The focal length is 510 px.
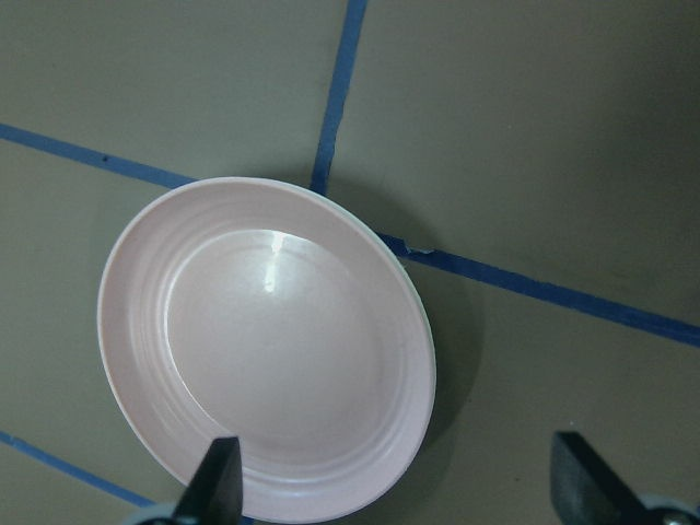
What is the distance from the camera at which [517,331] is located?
0.916 ft

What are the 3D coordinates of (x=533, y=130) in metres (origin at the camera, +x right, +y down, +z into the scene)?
(0.092, -0.068, 0.258)

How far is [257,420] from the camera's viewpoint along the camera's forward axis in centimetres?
33.1

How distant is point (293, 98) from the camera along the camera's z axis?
0.29 m

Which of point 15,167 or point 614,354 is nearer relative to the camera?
point 614,354

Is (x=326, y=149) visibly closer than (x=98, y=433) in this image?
Yes

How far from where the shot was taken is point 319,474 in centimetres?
32.2

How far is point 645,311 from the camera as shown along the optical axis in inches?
10.34

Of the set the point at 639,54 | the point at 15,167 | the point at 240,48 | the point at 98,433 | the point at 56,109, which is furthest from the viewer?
the point at 98,433

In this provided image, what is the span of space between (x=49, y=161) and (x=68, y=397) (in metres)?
0.18

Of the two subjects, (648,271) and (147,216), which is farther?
(147,216)

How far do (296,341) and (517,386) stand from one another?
0.432 ft

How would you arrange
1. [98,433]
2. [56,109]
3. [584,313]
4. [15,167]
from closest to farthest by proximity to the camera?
[584,313] < [56,109] < [15,167] < [98,433]

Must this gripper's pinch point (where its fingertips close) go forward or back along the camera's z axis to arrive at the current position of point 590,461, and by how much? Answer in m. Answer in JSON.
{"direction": "back", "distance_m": 0.033}

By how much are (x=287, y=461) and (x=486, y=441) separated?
5.00 inches

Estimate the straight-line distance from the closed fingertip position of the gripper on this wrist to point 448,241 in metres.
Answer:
0.14

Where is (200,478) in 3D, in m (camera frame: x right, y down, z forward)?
(-0.037, 0.051, 0.122)

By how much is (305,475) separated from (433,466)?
0.269 ft

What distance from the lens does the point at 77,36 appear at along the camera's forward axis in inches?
12.32

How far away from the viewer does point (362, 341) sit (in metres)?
0.30

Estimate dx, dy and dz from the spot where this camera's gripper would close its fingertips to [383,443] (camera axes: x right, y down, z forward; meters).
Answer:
(0.006, 0.049, 0.141)

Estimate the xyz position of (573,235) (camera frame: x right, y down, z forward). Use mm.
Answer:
(115, -15, 264)

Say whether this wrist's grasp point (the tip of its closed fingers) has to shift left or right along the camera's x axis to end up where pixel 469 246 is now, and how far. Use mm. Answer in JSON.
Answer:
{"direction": "right", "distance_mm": 51}

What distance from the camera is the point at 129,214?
1.114 ft

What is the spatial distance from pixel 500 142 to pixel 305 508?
24.7 cm

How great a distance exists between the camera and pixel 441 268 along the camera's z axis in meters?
0.28

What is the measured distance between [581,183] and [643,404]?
0.12 meters
